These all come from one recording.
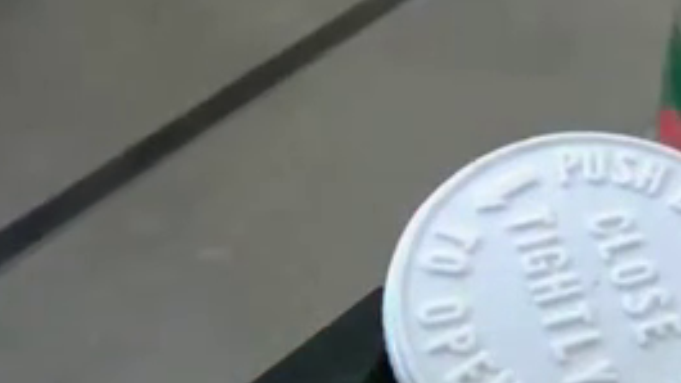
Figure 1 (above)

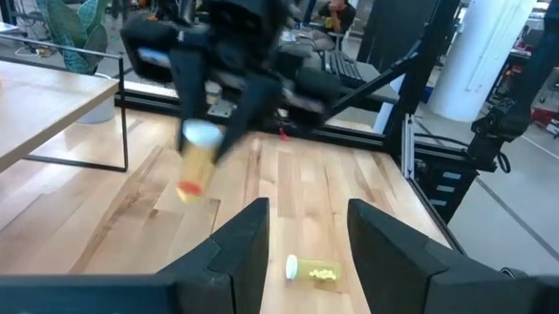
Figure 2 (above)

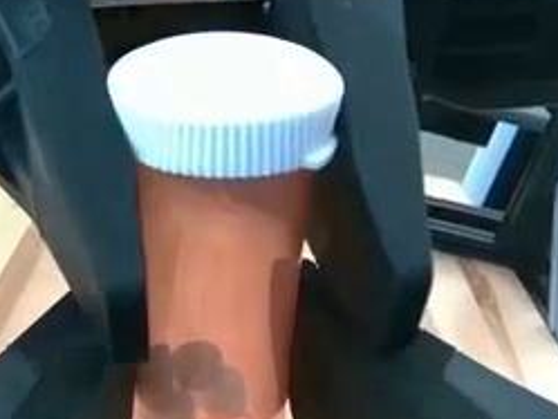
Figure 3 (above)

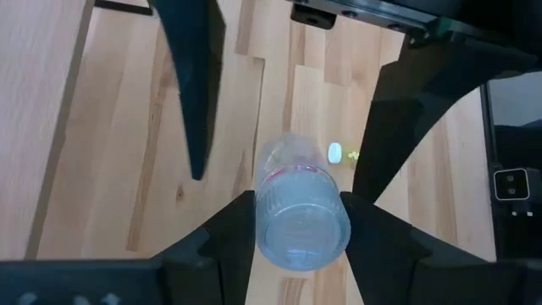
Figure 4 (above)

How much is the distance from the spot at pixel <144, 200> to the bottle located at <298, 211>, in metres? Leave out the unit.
0.27

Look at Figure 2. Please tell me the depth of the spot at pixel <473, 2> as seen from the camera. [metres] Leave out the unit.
3.27

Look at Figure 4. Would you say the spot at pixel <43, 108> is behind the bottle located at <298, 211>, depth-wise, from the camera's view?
Yes

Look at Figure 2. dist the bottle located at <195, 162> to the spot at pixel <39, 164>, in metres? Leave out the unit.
0.37

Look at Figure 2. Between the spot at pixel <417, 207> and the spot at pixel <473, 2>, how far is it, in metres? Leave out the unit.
3.71

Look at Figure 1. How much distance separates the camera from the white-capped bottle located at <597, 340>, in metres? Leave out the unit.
0.07

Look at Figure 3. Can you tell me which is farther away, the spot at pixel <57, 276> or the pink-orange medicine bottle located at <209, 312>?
spot at pixel <57, 276>

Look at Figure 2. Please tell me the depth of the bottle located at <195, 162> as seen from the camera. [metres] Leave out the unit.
0.23

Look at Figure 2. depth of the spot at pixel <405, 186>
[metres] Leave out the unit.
0.61

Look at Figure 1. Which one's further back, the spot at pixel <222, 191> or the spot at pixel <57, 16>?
spot at pixel <57, 16>

